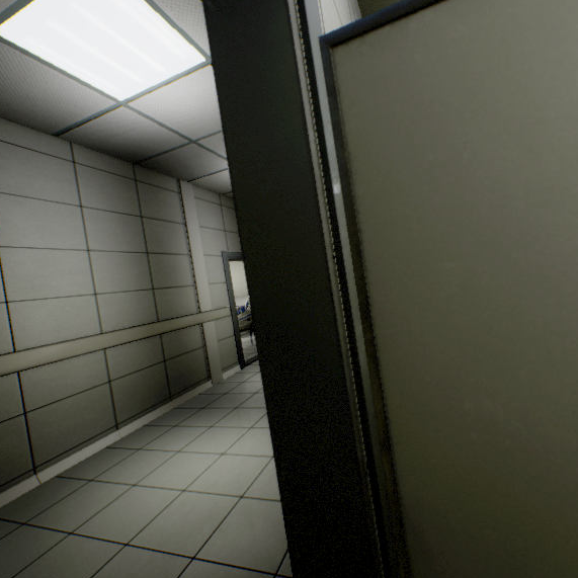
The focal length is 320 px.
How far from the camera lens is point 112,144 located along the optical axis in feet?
12.4

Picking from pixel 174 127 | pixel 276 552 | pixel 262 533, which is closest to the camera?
pixel 276 552

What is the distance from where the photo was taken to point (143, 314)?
13.8 feet

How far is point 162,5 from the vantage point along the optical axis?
6.94ft

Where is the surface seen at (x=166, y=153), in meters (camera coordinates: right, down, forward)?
(-1.55, -1.73, 4.19)

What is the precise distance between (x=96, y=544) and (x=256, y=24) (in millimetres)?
2750

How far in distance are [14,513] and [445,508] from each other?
3242 mm

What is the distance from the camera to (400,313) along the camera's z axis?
0.76 metres

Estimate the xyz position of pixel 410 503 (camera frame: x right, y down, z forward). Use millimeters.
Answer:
(300, 528, 786)

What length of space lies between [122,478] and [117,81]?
3.33 m

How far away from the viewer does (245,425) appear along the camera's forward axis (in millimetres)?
3432

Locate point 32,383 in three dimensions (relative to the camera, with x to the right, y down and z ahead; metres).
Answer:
(-2.29, 0.84, 3.00)

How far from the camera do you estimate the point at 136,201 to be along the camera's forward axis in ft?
14.2

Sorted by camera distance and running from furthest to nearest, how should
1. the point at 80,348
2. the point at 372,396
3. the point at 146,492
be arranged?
the point at 80,348 → the point at 146,492 → the point at 372,396

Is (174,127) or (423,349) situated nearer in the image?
(423,349)

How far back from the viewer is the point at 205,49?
2.53m

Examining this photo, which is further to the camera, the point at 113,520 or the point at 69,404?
the point at 69,404

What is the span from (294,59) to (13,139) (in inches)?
145

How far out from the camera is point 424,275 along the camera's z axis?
0.74m

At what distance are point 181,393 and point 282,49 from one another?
4.63 m

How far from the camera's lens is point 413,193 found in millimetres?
735

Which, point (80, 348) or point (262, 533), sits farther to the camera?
point (80, 348)

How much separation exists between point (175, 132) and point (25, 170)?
1.49m
